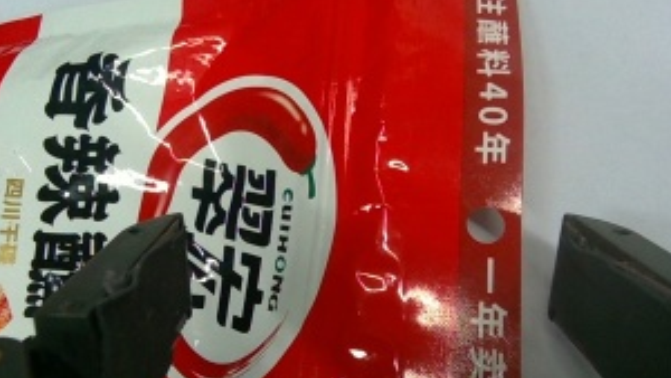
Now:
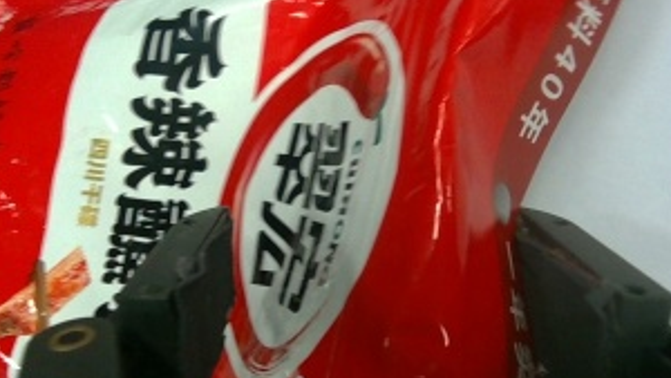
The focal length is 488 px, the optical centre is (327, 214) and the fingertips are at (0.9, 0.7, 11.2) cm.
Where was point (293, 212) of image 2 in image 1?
[216, 242]
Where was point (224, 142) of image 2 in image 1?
[133, 173]
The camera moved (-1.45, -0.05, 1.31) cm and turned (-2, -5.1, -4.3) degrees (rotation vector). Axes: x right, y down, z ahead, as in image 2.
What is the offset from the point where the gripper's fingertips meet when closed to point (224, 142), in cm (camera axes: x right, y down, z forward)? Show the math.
Same point in image 1: (133, 173)
Lens distortion: small
Corrected for the turn = (133, 173) rotated by (2, 5.1, 4.3) degrees = (185, 145)
Parallax in x = 185 - 224 = -39 px
Pixels from centre = 185 - 327 = -142 px
Depth = (focal length * move right - pixels from centre * move ahead) / parallax = (488 * (-1.45) - (-142) * 1.31) / (-39) = (-707.6 - (-186.02)) / (-39) = -521.58 / (-39) = 13.4 cm
Right of the camera = (x - centre x) * depth / focal length = (224 - 327) * 13.4 / 488 = -2.8 cm
Down from the camera = (y - centre y) * depth / focal length = (142 - 214) * 13.4 / 488 = -2.0 cm
From the fingertips = (right, down, depth) - fingertips = (-2.8, -2.0, 13.4) - (0.9, 0.7, 11.2) = (-3.7, -2.7, 2.2) cm
If I closed now, would that point be between the fingertips? no
